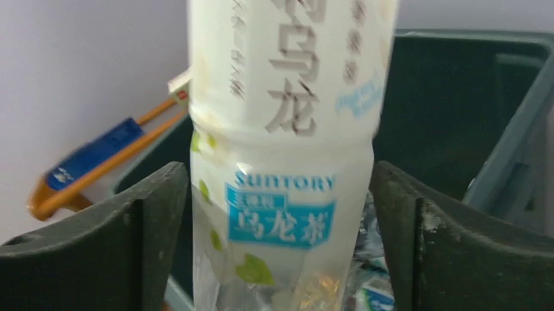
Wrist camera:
Measured along the approach axis, the fingertips are short of the bin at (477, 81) by 0.126 m.
From the fingertips, the distance to the blue label at (273, 222) comes to 0.037 m.
Relative to my fingers, the bin is on my right.
